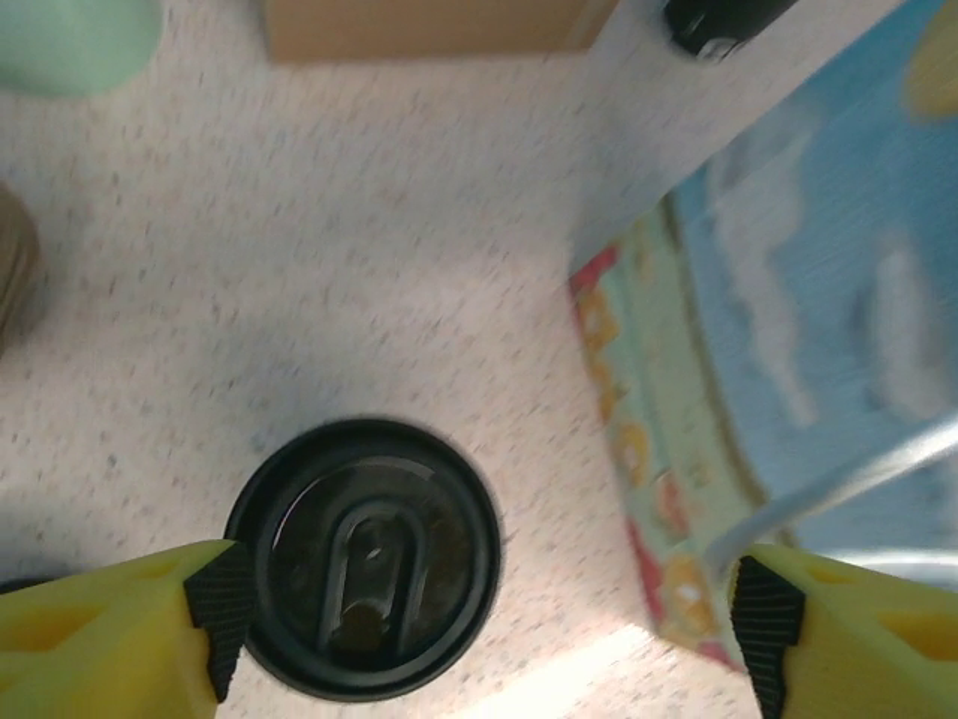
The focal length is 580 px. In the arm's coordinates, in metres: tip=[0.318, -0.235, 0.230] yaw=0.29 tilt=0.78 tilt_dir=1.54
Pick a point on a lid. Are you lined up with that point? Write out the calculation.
Lid: pixel (362, 556)
Going straight down, the gripper lands at: (399, 542)
Error right in the image ≈ -0.011 m
Error up in the image ≈ -0.004 m
Image right, in the arm's axes = (cos(yaw), sin(yaw)) = (cos(0.29), sin(0.29)) = (0.958, 0.286)
Image up, in the arm's axes = (-sin(yaw), cos(yaw)) = (-0.286, 0.958)
Move = error right * image right + error up * image up = -0.011 * (0.958, 0.286) + (-0.004) * (-0.286, 0.958) = (-0.009, -0.007) m
Goal = tip + move = (0.318, -0.235) + (-0.009, -0.007) = (0.309, -0.242) m
Length of the move = sqrt((-0.009)^2 + (-0.007)^2) = 0.011 m
Lined up (within 0.02 m)? 0.011 < 0.02, so yes
